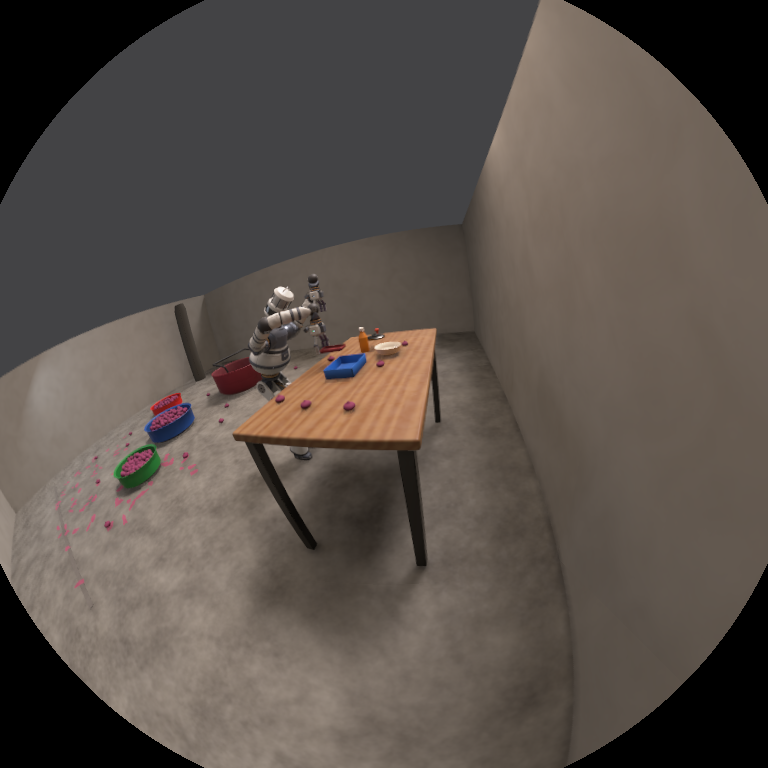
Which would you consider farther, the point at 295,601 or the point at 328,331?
the point at 328,331

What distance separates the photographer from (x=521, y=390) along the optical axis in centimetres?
174.9

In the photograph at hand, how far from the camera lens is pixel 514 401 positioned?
1989 mm

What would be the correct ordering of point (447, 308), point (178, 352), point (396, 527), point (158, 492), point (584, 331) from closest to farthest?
point (584, 331)
point (396, 527)
point (158, 492)
point (447, 308)
point (178, 352)

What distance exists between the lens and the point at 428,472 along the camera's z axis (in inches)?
63.32

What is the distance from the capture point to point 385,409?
83.4 cm

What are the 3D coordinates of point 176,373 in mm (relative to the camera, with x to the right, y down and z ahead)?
(-5486, -278, 5194)

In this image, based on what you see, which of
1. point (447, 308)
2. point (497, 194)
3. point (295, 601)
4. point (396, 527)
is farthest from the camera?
point (447, 308)

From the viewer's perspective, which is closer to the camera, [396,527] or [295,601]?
[295,601]

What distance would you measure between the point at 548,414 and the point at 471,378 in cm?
169.0

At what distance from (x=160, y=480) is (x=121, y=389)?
416.3 cm

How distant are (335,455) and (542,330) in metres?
1.70

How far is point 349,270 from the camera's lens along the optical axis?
4.99 meters

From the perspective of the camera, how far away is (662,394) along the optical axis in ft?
1.12

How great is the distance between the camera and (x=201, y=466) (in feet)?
6.43

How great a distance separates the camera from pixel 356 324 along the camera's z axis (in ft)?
17.91

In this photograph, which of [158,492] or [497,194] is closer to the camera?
[497,194]

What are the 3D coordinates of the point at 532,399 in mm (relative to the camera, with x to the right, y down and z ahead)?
(974, 102, 1479)

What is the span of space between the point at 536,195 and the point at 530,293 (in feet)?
2.00

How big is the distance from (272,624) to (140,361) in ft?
21.30

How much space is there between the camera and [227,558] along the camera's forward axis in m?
1.06

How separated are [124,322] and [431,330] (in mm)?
6666

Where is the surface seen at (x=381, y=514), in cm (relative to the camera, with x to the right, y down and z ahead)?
(-1.4, 75.3, 134.3)
